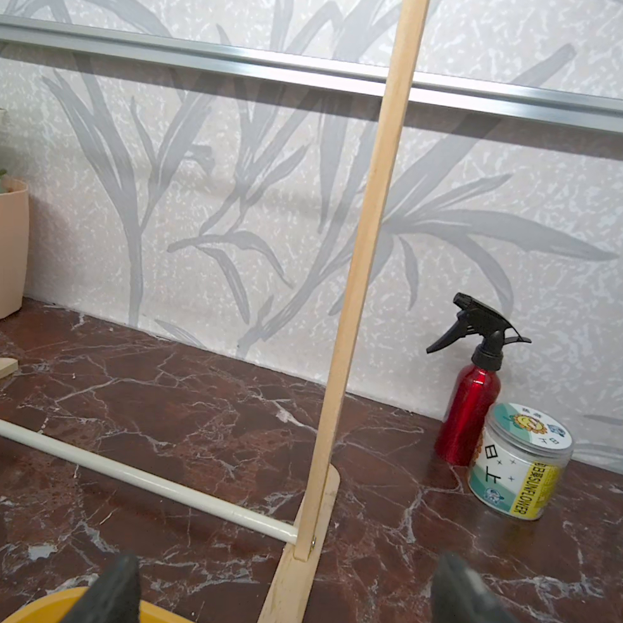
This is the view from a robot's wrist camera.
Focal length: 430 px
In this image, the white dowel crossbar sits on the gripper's left.
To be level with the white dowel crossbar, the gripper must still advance 0.240 meters.
